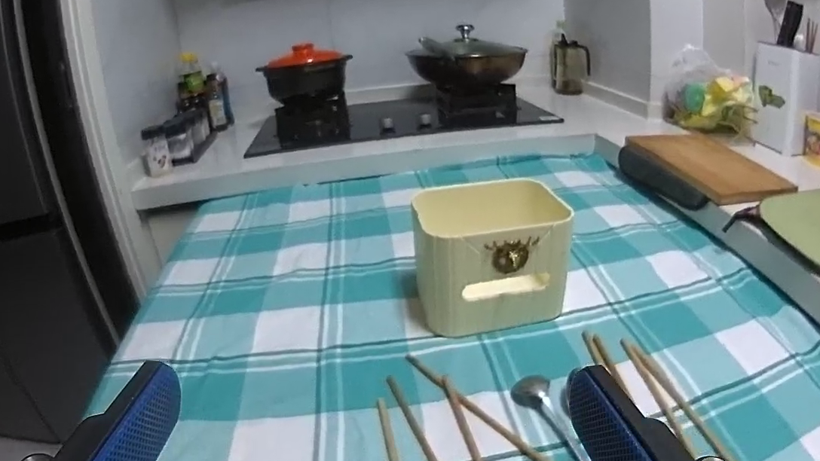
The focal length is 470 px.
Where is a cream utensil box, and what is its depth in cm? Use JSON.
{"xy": [491, 245], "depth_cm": 43.8}
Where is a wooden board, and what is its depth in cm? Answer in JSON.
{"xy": [713, 167], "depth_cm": 63.8}
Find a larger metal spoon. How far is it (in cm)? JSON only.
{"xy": [528, 391], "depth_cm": 38.6}
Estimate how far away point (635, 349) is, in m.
0.423
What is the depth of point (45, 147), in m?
0.772
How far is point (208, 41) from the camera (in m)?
1.300
